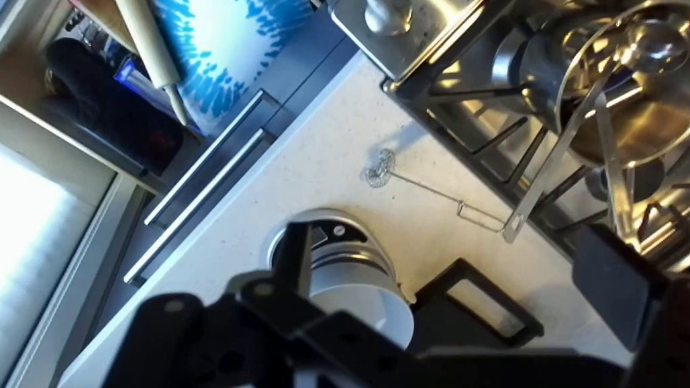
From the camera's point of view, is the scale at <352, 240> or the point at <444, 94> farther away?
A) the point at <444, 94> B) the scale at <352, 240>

B

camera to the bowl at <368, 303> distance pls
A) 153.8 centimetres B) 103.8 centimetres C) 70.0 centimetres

C

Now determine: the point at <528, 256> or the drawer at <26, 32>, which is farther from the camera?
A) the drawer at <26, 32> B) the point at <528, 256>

A

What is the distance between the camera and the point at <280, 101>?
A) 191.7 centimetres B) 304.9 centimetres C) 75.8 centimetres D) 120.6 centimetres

C

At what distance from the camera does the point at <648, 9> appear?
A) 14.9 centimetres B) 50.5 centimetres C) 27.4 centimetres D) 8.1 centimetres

B

